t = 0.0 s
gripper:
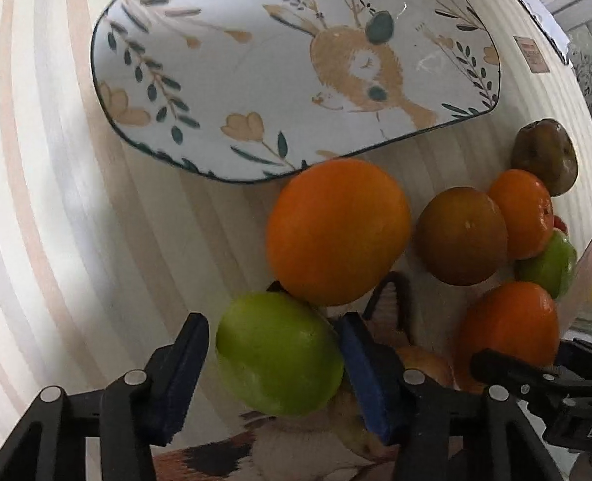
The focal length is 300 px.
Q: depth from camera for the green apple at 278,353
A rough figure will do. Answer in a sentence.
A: The distance between the lens and the green apple at 278,353 is 0.10 m.
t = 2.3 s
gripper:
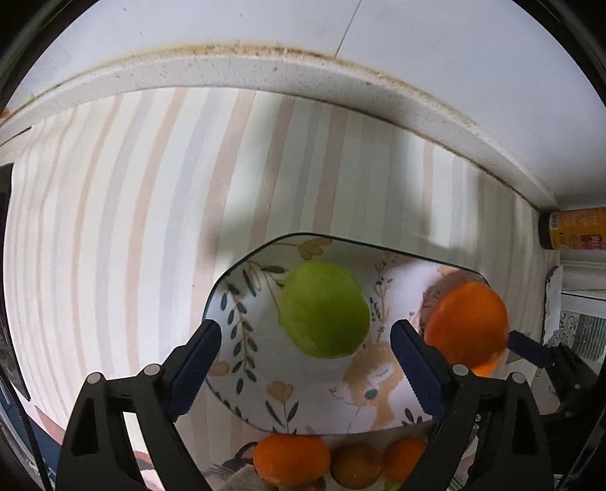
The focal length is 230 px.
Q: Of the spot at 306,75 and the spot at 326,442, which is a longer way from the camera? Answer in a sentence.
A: Of the spot at 306,75 and the spot at 326,442, the one farther from the camera is the spot at 326,442.
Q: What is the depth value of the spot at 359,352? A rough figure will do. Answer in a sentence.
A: The spot at 359,352 has a depth from the camera of 0.17 m.
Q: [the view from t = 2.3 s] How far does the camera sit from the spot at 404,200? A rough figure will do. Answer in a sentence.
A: The camera sees the spot at 404,200 at a depth of 0.18 m.
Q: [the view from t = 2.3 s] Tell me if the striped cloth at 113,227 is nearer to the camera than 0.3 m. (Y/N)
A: Y
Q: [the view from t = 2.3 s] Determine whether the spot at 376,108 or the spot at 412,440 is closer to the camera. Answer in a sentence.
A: From the camera's viewpoint, the closer of the spot at 376,108 and the spot at 412,440 is the spot at 376,108.
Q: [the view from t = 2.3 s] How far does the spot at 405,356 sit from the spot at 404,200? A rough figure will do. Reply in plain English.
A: Straight-line distance, the spot at 404,200 to the spot at 405,356: 0.14 m.
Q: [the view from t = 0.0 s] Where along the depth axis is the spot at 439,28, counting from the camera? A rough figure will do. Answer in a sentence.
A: From the lens, the spot at 439,28 is about 0.15 m away.
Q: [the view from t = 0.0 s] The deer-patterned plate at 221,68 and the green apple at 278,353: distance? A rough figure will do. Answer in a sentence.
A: A straight line from the deer-patterned plate at 221,68 to the green apple at 278,353 would be 0.13 m long.
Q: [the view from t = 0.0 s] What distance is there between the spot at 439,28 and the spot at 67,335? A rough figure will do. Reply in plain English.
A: Straight-line distance, the spot at 439,28 to the spot at 67,335: 0.30 m.
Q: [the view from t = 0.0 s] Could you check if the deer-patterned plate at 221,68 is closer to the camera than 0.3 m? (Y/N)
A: Y
